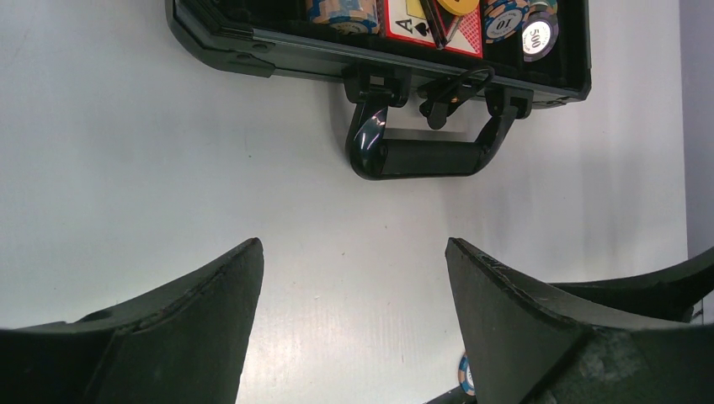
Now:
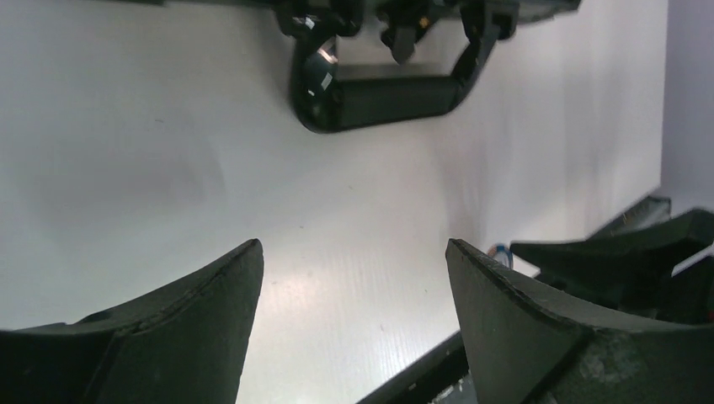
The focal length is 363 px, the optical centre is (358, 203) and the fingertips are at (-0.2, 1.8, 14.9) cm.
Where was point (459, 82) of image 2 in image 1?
[482, 148]
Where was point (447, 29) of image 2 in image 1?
[474, 109]
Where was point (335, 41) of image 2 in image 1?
[386, 111]
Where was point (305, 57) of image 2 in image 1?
[362, 122]
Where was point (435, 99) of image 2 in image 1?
[462, 161]
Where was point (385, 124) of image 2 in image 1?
[419, 177]
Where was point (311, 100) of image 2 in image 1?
[363, 153]
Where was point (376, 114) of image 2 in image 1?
[412, 168]
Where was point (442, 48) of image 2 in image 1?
[469, 123]
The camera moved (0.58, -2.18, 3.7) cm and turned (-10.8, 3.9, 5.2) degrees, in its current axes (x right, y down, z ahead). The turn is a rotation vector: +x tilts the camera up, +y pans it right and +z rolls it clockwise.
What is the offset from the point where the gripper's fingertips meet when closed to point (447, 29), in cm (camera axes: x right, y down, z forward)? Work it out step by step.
Same point in image 1: (474, 109)
Lens distortion: small
Without the rotation = (474, 109) rotated by (10.8, -3.9, -5.2) degrees = (442, 24)
Disparity in x = 442 - 447 = -5 px, too small to triangulate
Estimated depth ~ 24.7 cm
Right of the camera ~ 6.1 cm
Down from the camera ~ -12.0 cm
Offset = (right, down, depth) - fingertips = (6.1, -12.0, 24.7) - (-0.2, 1.8, 14.9) = (6.3, -13.8, 9.8) cm
Is that point where the fingertips would close? no
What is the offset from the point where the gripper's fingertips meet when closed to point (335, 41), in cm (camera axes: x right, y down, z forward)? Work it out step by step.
Same point in image 1: (386, 111)
Lens distortion: small
Without the rotation = (386, 111) rotated by (10.8, -3.9, -5.2) degrees = (350, 33)
Disparity in x = 350 - 335 = 15 px
Pixels from centre = 350 - 358 = -8 px
Depth = (focal length * move right - pixels from centre * move ahead) / disparity = (363 * 0.58 - (-8) * 3.7) / 15 = (210.54 - (-29.6)) / 15 = 240.14 / 15 = 16.0 cm
Right of the camera = (x - centre x) * depth / focal length = (335 - 358) * 16.0 / 363 = -1.0 cm
Down from the camera = (y - centre y) * depth / focal length = (41 - 203) * 16.0 / 363 = -7.1 cm
Offset = (right, down, depth) - fingertips = (-1.0, -7.1, 16.0) - (-0.2, 1.8, 14.9) = (-0.8, -8.9, 1.1) cm
Is that point where the fingertips would close? no
